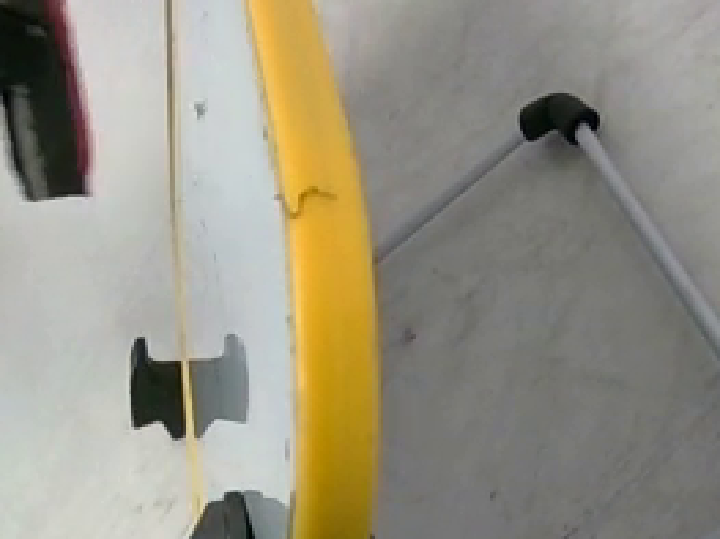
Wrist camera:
- Tell me how far into the scene pixel 132,417 sits, measured from the camera. Use a full sentence.
- The range from the camera to pixel 132,417 is 36.3 cm.
- How far is pixel 23,477 from where the picture was taken? Use a full sentence.
- The estimated depth of pixel 23,477 from the camera is 42.8 cm.
- Which is closer to the camera if you compare pixel 91,231 and pixel 168,274? Use a full sentence.
- In the comparison between pixel 91,231 and pixel 168,274, the closer to the camera is pixel 168,274.
- Depth of pixel 15,91 from the viewer? Use a full sentence.
- The camera's distance to pixel 15,91 comes out to 28.7 cm.
- distance pixel 132,417 and pixel 340,376
Use a full sentence.
- Between pixel 132,417 and pixel 340,376, the distance is 29.9 cm.
- What's the as-the-crow-flies distance from pixel 23,477 to pixel 529,398? Use a full sentence.
- As the crow flies, pixel 23,477 to pixel 529,398 is 24.3 cm.
